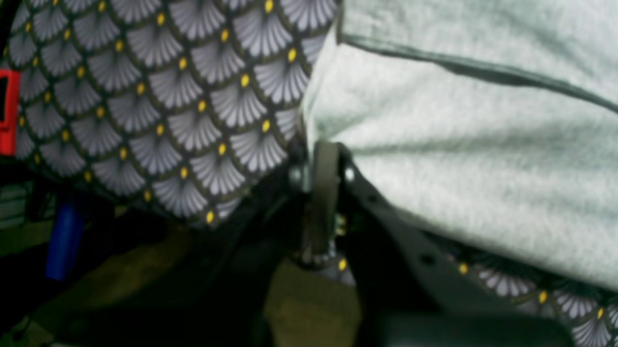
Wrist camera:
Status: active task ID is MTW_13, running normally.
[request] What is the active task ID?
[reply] MTW_13
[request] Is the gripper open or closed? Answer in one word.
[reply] Closed
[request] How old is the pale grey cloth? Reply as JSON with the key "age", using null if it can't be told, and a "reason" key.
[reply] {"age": null, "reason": "The photo does not show how old the cloth is."}
[request] Compute the norm of the vector from pixel <24, 93> to the fabric @ <434, 145>. In millimeters, please. A rough figure will do.
[reply] 243 mm
[request] Looking at this photo, what's the depth of the fabric @ <434, 145>, in millimeters? A rough figure will do.
[reply] 116 mm
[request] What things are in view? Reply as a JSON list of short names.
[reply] ["pale grey cloth", "dark cloth with fan pattern and yellow dots", "dark gripper", "red object", "blue object"]
